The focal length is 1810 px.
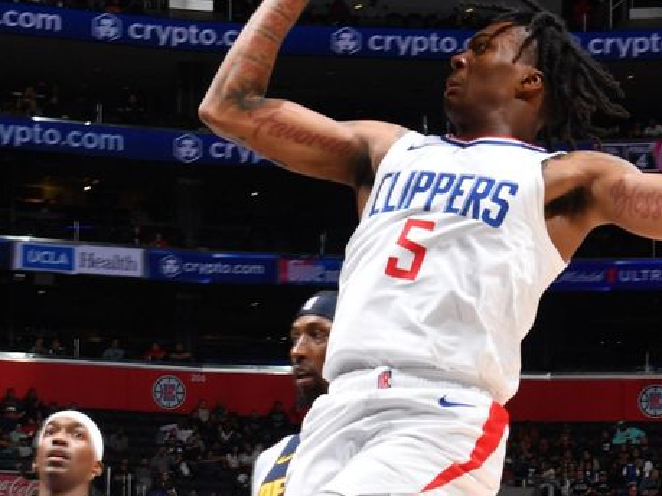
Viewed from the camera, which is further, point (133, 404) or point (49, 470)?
point (133, 404)

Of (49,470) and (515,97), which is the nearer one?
(515,97)

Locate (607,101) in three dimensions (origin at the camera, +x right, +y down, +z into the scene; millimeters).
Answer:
(769, -407, 5045)

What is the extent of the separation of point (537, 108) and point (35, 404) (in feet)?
95.6

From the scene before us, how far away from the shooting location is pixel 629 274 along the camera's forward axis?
35.6 metres

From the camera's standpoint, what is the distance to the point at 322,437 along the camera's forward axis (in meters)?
4.38

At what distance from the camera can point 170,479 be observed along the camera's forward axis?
105ft

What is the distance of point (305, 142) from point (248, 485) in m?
27.1

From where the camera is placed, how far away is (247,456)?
32.8 m

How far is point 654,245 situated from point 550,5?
6.05 metres

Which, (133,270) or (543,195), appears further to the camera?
(133,270)

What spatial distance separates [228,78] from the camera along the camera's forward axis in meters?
4.80

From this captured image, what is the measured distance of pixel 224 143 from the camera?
36.2m

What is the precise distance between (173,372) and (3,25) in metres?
7.52

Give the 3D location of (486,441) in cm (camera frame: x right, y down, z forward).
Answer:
(38, 47, 437)

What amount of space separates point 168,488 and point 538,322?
10.4m

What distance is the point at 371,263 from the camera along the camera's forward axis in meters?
4.52

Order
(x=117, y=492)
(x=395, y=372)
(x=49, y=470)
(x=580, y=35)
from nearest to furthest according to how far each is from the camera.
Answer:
1. (x=395, y=372)
2. (x=49, y=470)
3. (x=117, y=492)
4. (x=580, y=35)

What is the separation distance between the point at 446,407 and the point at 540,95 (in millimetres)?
1004

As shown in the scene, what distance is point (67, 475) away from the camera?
22.9ft

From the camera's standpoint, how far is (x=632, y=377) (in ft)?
115

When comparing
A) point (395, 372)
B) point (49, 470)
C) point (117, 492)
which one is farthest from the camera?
point (117, 492)

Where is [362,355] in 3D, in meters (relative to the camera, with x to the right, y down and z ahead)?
(0.08, 0.26, 4.41)
